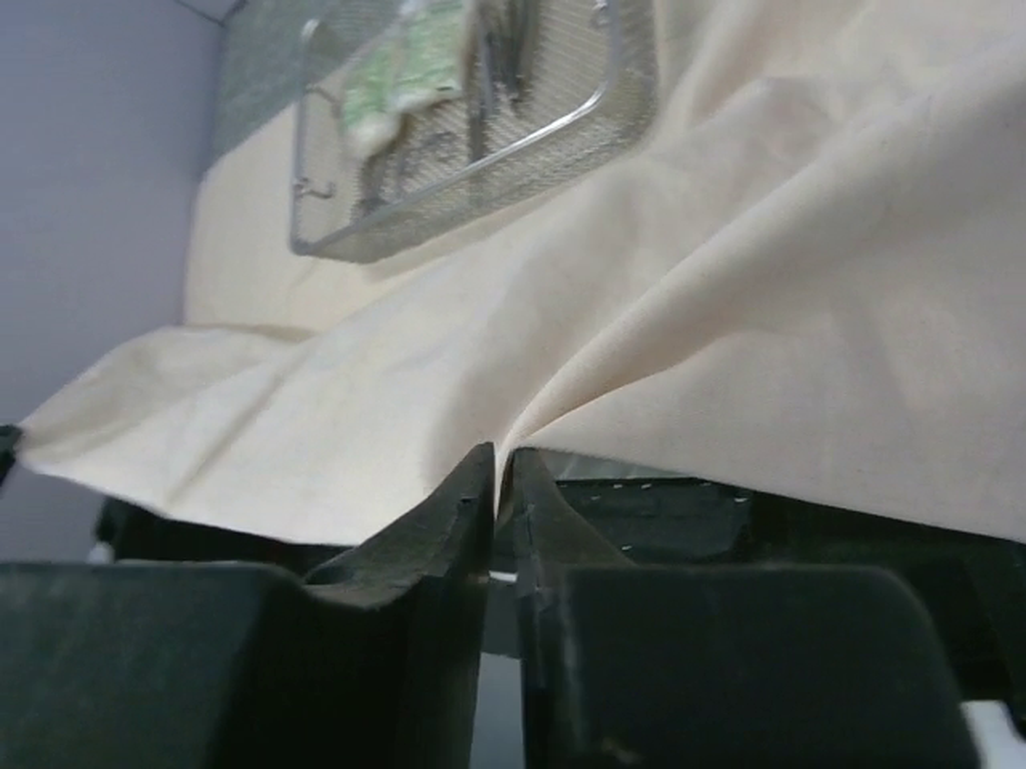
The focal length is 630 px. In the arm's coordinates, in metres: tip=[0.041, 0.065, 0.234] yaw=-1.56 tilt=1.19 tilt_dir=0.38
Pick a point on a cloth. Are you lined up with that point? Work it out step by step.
Cloth: pixel (771, 303)
Where the gripper would land if lowered straight down: (814, 478)
Error right in the picture ≈ 0.008 m (measured parallel to the ground, though from here the point appears left of the landing spot)
Error up in the picture ≈ 0.073 m
Picture right, in the arm's axes = (cos(yaw), sin(yaw)) = (cos(-1.56), sin(-1.56)) = (0.011, -1.000)
Picture up, in the arm's axes = (-sin(yaw), cos(yaw)) = (1.000, 0.011)
Move = error right * picture right + error up * picture up = 0.008 * (0.011, -1.000) + 0.073 * (1.000, 0.011) = (0.073, -0.007) m
Goal = tip + move = (0.041, 0.065) + (0.073, -0.007) = (0.114, 0.058) m
Distance to move = sqrt(0.073^2 + (-0.007)^2) = 0.073 m
Lined up (within 0.02 m)? 0.073 >= 0.02, so no
